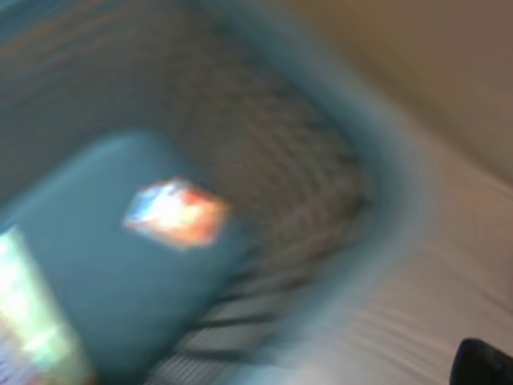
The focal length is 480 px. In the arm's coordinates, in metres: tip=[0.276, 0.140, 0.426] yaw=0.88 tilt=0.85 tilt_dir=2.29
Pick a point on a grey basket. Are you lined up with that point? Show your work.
Grey basket: at (114, 41)
Going straight down, the gripper lands at: (120, 379)
Offset right in the image ~ -0.027 m
Offset up in the image ~ 0.267 m
Image right, in the arm's axes = (cos(yaw), sin(yaw)) = (cos(0.88), sin(0.88)) = (0.637, 0.771)
Image up, in the arm's axes = (-sin(yaw), cos(yaw)) = (-0.771, 0.637)
Move = offset right * image right + offset up * image up = -0.027 * (0.637, 0.771) + 0.267 * (-0.771, 0.637) = (-0.223, 0.149) m
Target = tip + move = (0.276, 0.140) + (-0.223, 0.149) = (0.053, 0.289) m
Distance to move = sqrt((-0.223)**2 + 0.149**2) = 0.268 m
Lined up (within 0.02 m)? 0.268 >= 0.02, so no
